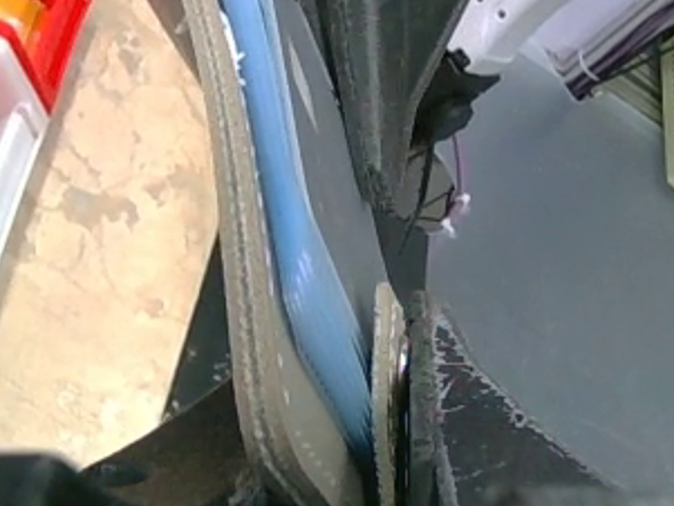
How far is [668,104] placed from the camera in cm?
100.8

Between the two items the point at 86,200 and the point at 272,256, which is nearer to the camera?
the point at 272,256

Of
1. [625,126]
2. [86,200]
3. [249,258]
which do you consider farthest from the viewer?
[625,126]

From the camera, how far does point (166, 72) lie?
2.039 feet

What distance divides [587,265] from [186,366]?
0.41 meters

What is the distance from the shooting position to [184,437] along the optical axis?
8.7 centimetres

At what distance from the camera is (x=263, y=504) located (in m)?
0.07

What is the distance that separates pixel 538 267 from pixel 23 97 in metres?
0.44

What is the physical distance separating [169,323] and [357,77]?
40.9 cm

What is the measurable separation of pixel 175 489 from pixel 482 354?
0.60 metres

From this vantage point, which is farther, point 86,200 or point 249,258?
point 86,200

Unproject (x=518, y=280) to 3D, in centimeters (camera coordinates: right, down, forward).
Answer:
(15.2, 2.3, 72.3)

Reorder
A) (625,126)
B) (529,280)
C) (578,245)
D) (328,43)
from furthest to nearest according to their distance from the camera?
1. (625,126)
2. (578,245)
3. (529,280)
4. (328,43)

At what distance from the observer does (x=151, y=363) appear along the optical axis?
20.34 inches

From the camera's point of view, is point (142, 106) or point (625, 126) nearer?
point (142, 106)

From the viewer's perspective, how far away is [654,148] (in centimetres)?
97.1

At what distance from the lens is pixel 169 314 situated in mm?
537

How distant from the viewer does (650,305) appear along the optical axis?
2.677 feet

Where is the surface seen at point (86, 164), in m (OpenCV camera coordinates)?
(-0.153, -0.055, 0.551)

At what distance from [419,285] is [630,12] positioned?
426mm

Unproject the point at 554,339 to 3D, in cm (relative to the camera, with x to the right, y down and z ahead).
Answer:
(18.0, 7.1, 71.5)

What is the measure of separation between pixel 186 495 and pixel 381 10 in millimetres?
103

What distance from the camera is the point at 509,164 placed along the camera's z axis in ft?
2.61
